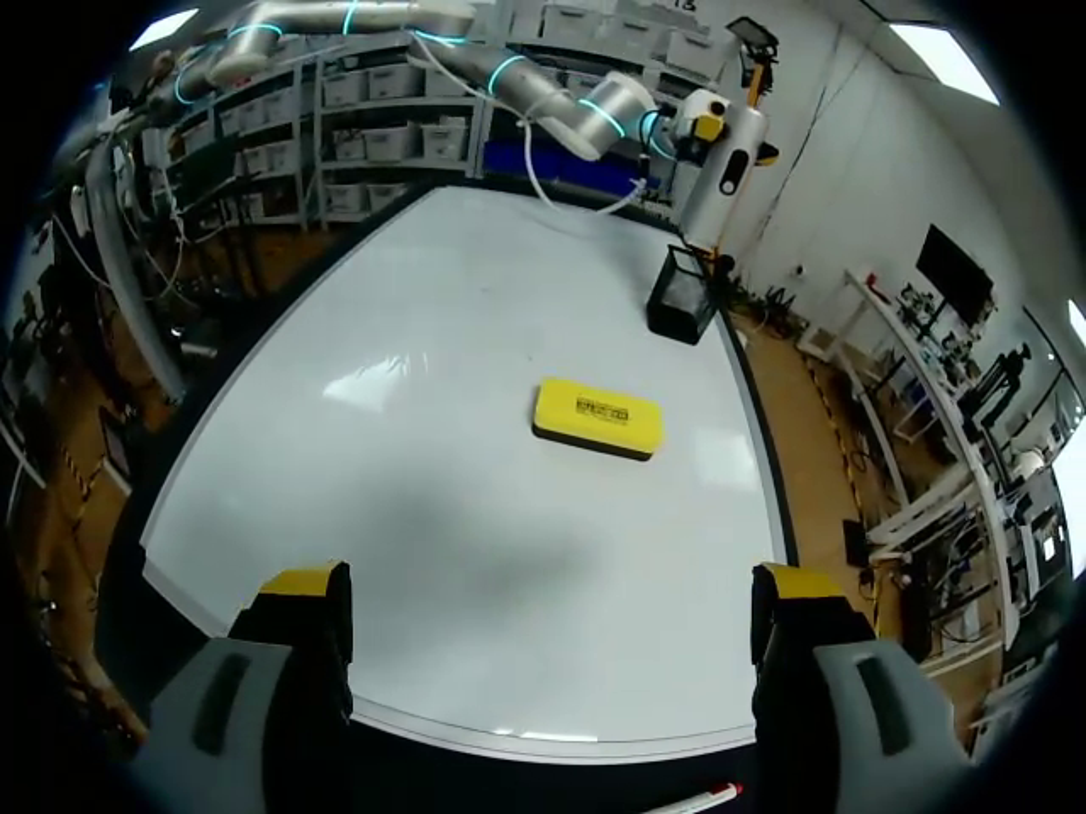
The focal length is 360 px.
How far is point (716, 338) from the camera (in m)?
0.464
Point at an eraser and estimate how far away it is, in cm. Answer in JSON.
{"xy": [594, 419], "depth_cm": 29.0}
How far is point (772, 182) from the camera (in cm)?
177.1
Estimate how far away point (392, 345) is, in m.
0.341
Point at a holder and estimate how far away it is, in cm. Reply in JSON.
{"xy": [682, 297], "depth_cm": 39.1}
